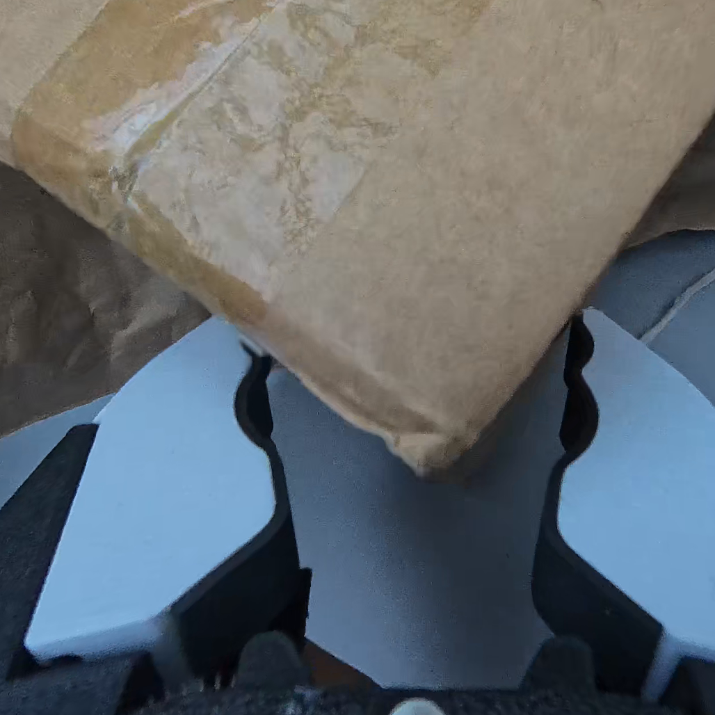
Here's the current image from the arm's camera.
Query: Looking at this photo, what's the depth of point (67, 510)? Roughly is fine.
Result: 3 inches
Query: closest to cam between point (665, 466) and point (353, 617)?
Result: Point (665, 466)
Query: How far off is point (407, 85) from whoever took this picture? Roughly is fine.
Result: 3 inches
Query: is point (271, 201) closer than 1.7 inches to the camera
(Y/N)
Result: N
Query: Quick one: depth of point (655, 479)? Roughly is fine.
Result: 3 inches
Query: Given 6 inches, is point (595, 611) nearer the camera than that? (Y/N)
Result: Y
